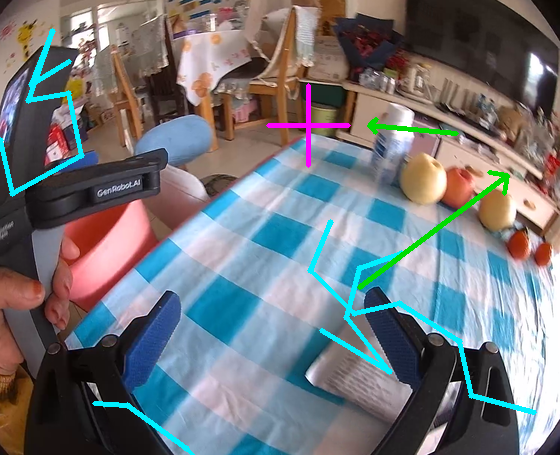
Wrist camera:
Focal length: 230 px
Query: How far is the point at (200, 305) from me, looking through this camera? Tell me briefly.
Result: The camera is separated from the point at (200, 305) by 20.5cm.
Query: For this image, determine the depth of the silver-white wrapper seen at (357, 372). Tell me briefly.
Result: The silver-white wrapper seen at (357, 372) lies at roughly 14.6cm from the camera.
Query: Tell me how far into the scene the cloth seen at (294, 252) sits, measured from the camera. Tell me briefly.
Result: Seen from the camera, the cloth seen at (294, 252) lies at a depth of 25.4cm.
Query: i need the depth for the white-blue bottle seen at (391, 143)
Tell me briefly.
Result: The white-blue bottle seen at (391, 143) appears at a camera distance of 30.3cm.
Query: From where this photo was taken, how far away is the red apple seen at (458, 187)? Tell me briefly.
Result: The red apple seen at (458, 187) sits 29.2cm from the camera.
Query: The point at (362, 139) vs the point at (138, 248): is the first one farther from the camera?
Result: yes
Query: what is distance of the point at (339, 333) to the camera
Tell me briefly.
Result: In this image, the depth of the point at (339, 333) is roughly 18.8cm.
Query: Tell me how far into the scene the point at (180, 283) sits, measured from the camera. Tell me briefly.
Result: The camera sees the point at (180, 283) at a depth of 22.0cm.
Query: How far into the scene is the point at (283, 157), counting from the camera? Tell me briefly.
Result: The estimated depth of the point at (283, 157) from the camera is 39.8cm.
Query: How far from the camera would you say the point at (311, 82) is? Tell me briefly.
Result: Seen from the camera, the point at (311, 82) lies at a depth of 126.3cm.
